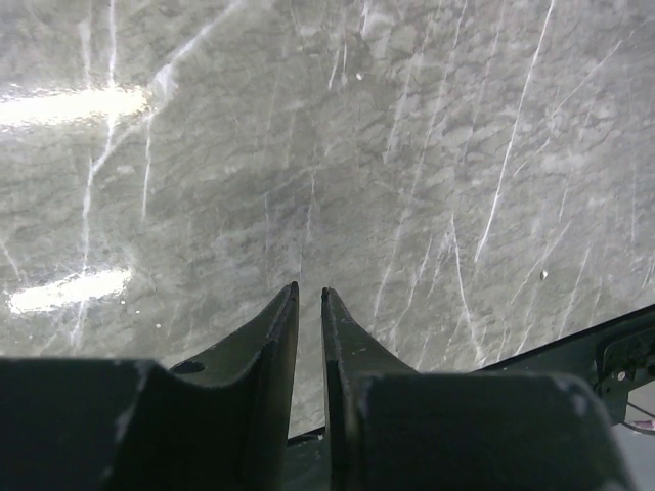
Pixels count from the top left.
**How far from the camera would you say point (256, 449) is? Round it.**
3 in

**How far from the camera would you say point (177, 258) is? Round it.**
10 in

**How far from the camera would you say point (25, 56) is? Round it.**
8 in

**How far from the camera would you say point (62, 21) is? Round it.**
8 in

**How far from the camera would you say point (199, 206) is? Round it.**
10 in

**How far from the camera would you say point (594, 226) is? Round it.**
15 in

